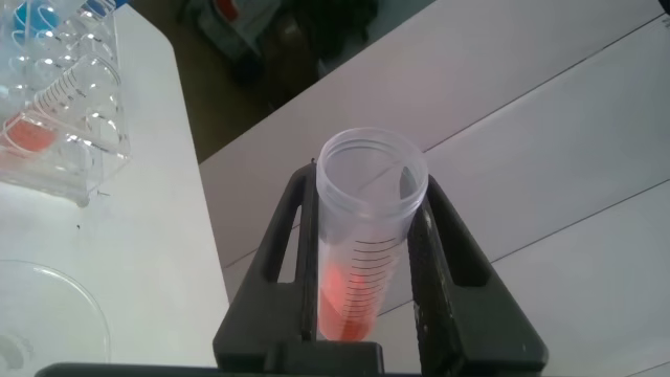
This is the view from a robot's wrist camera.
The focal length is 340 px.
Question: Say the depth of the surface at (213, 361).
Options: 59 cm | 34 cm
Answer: 34 cm

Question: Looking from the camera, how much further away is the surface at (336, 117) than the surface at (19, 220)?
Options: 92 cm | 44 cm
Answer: 92 cm

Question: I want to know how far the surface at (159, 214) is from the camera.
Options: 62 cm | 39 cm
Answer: 39 cm

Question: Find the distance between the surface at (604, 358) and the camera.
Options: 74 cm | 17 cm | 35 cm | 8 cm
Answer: 74 cm

